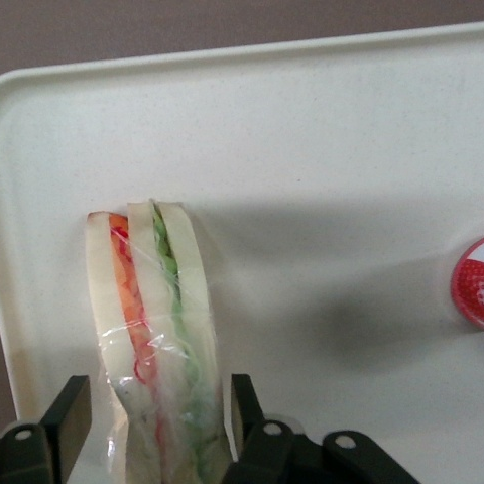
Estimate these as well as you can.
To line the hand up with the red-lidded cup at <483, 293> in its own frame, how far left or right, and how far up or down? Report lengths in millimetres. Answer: 147 millimetres to the right; 29 millimetres up
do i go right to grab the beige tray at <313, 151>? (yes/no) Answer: Yes
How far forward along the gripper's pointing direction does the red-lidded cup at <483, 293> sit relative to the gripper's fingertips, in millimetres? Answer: About 16 millimetres
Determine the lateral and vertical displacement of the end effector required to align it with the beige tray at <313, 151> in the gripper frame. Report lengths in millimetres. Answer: 71 millimetres to the right; 92 millimetres up
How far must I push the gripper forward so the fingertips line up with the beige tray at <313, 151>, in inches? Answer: About 1.2 inches
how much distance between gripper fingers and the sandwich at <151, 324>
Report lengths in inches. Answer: About 1.3 inches
